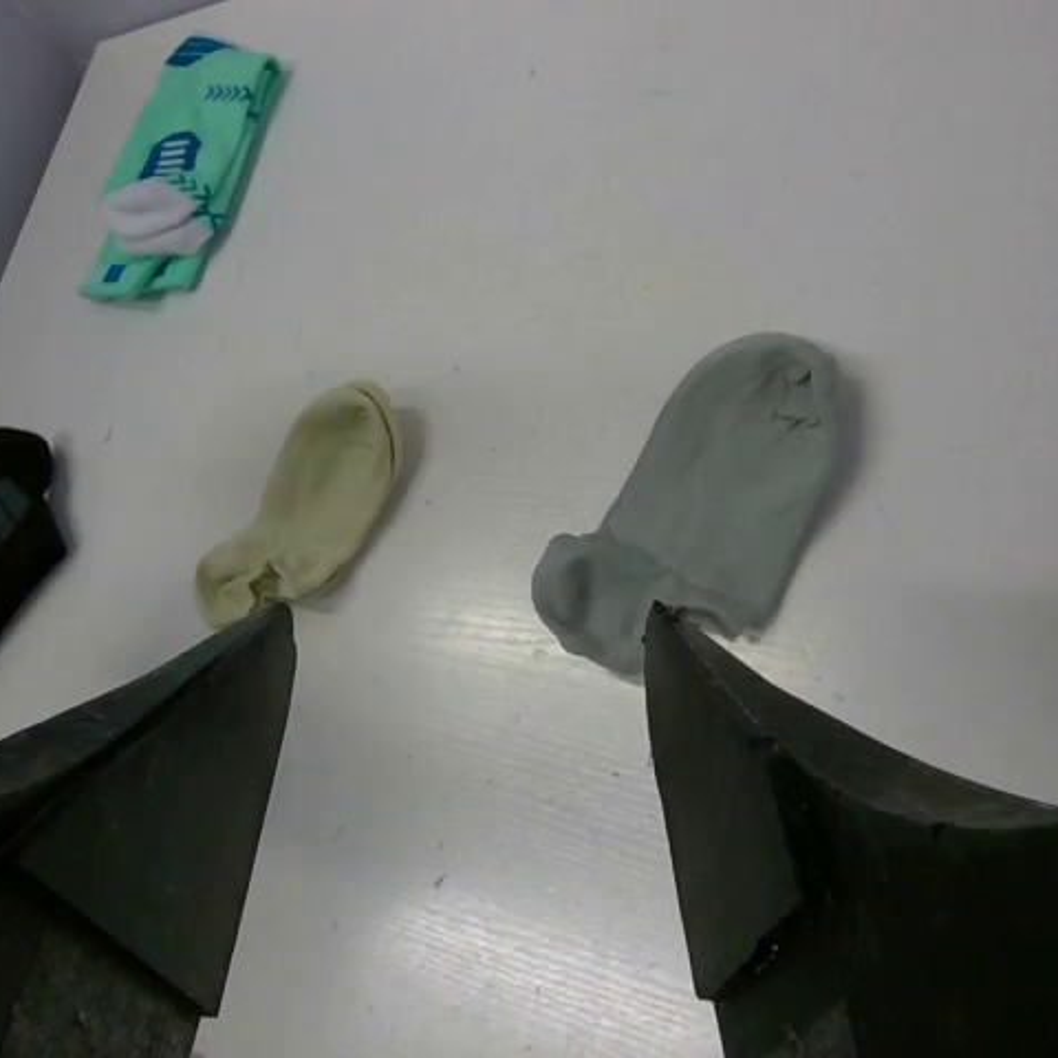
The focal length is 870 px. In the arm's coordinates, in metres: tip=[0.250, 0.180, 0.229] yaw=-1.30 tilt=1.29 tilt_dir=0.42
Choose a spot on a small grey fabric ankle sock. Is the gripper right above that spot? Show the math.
Small grey fabric ankle sock: at (702, 534)
Going straight down, the gripper lands at: (769, 762)
Error right in the image ≈ -0.015 m
Error up in the image ≈ 0.091 m
Image right, in the arm's axes = (cos(yaw), sin(yaw)) = (cos(-1.30), sin(-1.30)) = (0.267, -0.964)
Image up, in the arm's axes = (-sin(yaw), cos(yaw)) = (0.964, 0.267)
Move = error right × image right + error up × image up = -0.015 × (0.267, -0.964) + 0.091 × (0.964, 0.267) = (0.084, 0.039) m
New position = tip + move = (0.250, 0.180) + (0.084, 0.039) = (0.334, 0.219) m
Distance to move = √(0.084² + 0.039²) = 0.093 m
Lined up (within 0.02 m)? 0.093 ≥ 0.02, so no
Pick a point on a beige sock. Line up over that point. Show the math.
Beige sock: at (338, 463)
Going straight down, the gripper lands at: (769, 762)
Error right in the image ≈ -0.205 m
Error up in the image ≈ 0.165 m
Image right, in the arm's axes = (cos(yaw), sin(yaw)) = (cos(-1.30), sin(-1.30)) = (0.267, -0.964)
Image up, in the arm's axes = (-sin(yaw), cos(yaw)) = (0.964, 0.267)
Move = error right × image right + error up × image up = -0.205 × (0.267, -0.964) + 0.165 × (0.964, 0.267) = (0.104, 0.242) m
New position = tip + move = (0.250, 0.180) + (0.104, 0.242) = (0.354, 0.422) m
Distance to move = √(0.104² + 0.242²) = 0.263 m
Lined up to begin with (within 0.02 m)? 0.263 ≥ 0.02, so no
